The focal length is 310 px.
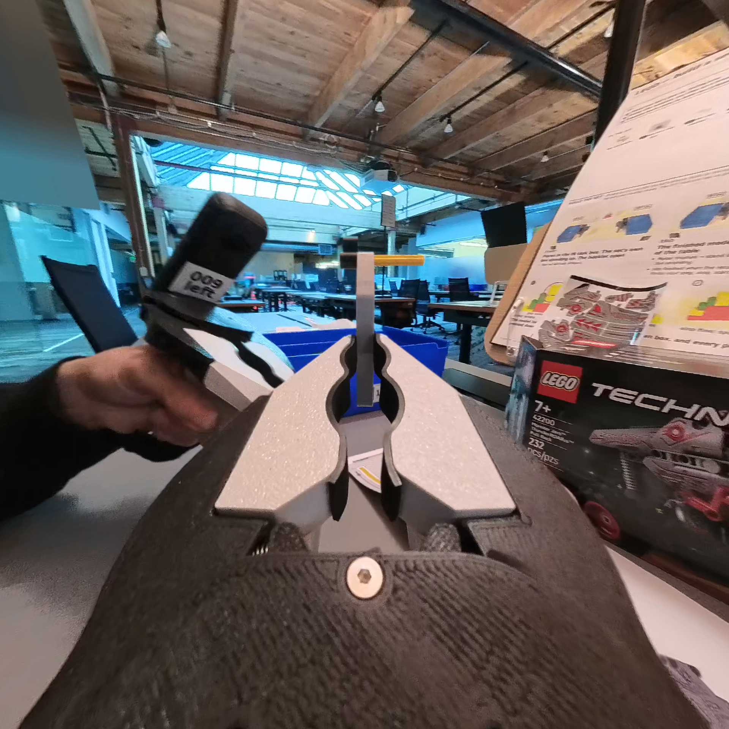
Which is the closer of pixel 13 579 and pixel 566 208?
pixel 13 579

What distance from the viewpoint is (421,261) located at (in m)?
0.147

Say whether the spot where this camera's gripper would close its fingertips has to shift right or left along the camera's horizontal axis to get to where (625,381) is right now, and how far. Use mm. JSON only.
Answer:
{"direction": "right", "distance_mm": 182}

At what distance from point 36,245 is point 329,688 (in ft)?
21.170

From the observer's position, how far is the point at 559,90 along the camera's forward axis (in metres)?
3.832

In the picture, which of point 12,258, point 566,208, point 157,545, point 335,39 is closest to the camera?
point 157,545

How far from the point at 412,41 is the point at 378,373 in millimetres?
4663

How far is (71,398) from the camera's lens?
0.709 feet

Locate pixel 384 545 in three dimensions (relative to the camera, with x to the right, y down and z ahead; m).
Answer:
(0.015, 0.137, 0.233)

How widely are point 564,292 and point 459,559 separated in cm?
42.8

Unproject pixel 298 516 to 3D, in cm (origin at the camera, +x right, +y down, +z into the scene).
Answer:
(-1.4, 3.3, 6.7)

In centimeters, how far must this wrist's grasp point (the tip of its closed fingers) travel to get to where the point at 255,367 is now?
9.4

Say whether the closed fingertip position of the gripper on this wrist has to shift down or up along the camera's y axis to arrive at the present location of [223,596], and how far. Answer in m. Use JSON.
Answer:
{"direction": "down", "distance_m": 0.050}

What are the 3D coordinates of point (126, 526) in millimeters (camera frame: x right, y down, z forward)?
(-193, 132, 248)

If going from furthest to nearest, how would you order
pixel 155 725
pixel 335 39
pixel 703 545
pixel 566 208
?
pixel 335 39, pixel 566 208, pixel 703 545, pixel 155 725

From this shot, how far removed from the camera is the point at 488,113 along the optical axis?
4565 mm

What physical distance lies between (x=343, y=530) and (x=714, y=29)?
219.35 inches

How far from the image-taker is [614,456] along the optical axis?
8.86 inches

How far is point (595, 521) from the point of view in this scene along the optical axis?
24.2 centimetres

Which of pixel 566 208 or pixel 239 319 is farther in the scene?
pixel 566 208

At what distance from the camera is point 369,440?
389 millimetres

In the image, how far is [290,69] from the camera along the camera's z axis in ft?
11.986

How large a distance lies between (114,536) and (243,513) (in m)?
0.265

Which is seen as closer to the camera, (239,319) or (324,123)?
(239,319)

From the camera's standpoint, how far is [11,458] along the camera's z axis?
227 mm

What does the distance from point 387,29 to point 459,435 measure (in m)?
4.135

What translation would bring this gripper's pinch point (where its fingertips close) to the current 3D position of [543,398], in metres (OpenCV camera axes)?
(0.152, 0.044, 0.107)
